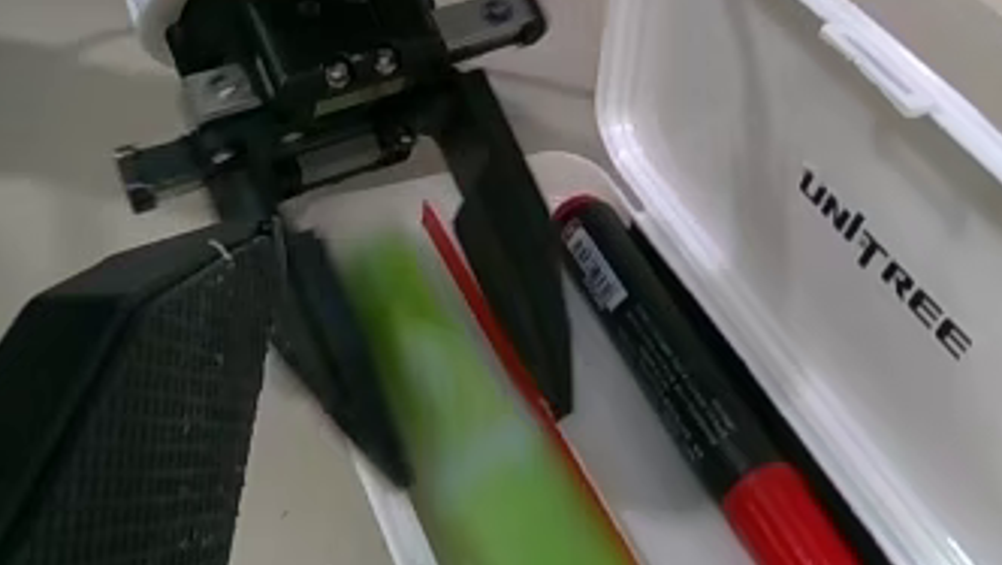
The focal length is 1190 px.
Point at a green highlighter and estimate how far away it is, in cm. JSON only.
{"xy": [493, 478], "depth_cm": 25.2}
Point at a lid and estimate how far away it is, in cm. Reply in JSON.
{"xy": [912, 358], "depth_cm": 23.7}
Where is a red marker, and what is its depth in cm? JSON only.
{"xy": [701, 415], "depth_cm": 25.9}
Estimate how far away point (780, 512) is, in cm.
24.1
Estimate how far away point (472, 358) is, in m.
0.276
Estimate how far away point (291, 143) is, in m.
0.244
